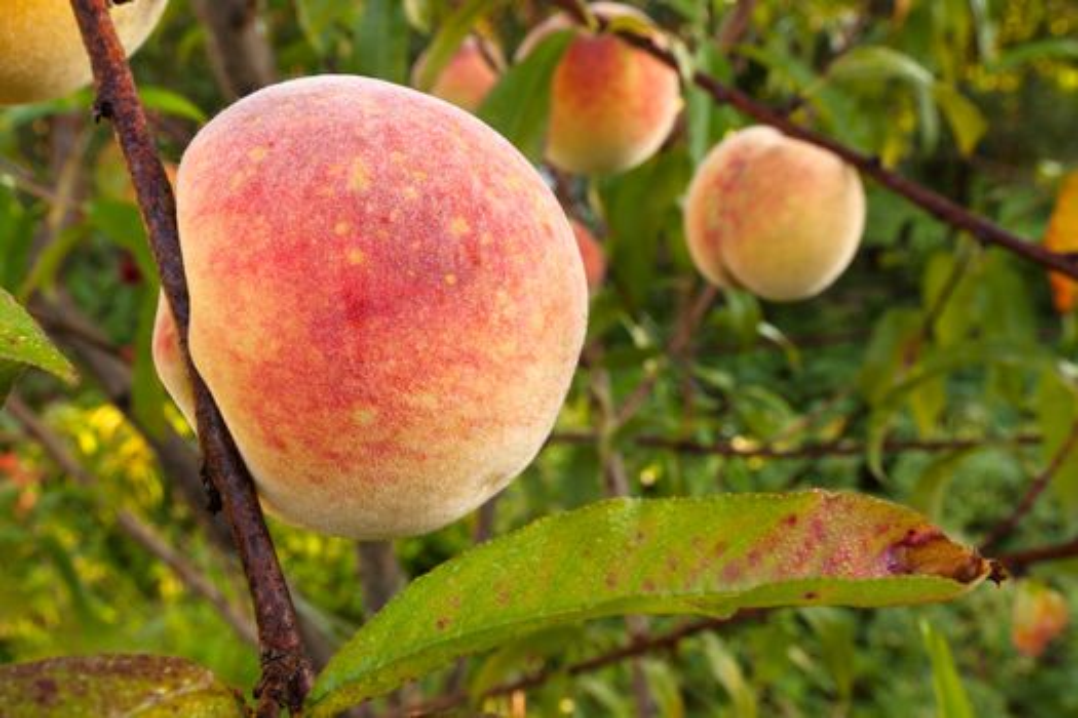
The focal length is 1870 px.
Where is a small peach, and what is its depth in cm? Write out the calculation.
Pixel: (773, 216)
Opposite edges: (686, 197), (859, 234)
Size in pixels = √((859 − 686)² + (234 − 197)²) = 177 px
True size ≈ 5.3 cm
Distance = focal length × true size / size in pixels = 1870 × 5.3 / 177 = 56.0 cm
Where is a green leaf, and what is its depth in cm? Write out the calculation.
Pixel: (653, 577)
Opposite edges: (333, 657), (980, 559)
Size in pixels = √((980 − 333)² + (657 − 559)²) = 654 px
True size ≈ 10.4 cm
Distance = focal length × true size / size in pixels = 1870 × 10.4 / 654 = 29.7 cm
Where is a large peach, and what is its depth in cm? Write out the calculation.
Pixel: (374, 302)
Opposite edges: (296, 81), (452, 520)
Size in pixels = √((452 − 296)² + (520 − 81)²) = 466 px
True size ≈ 7.8 cm
Distance = focal length × true size / size in pixels = 1870 × 7.8 / 466 = 31.3 cm
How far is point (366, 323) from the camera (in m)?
0.31
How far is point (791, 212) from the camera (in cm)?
55.3
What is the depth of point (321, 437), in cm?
31.0
